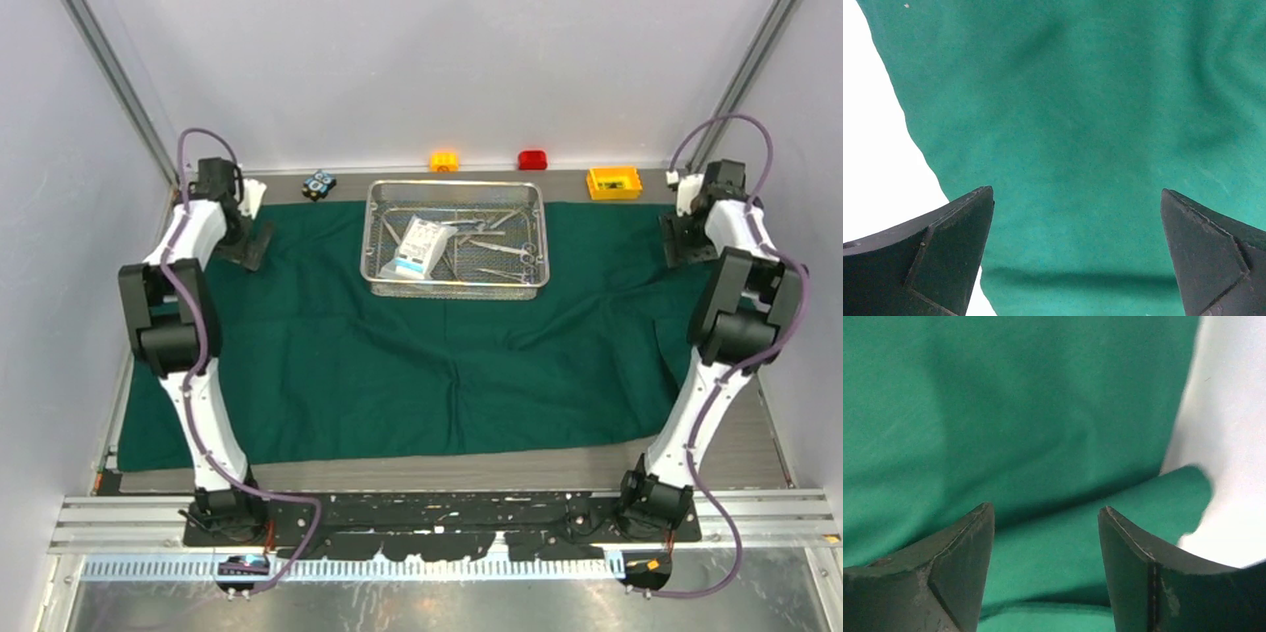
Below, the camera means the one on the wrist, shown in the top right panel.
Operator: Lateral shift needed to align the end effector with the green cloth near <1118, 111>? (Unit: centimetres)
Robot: 2.5 centimetres right
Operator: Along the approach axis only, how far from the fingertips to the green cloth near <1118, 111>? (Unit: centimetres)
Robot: 4.9 centimetres
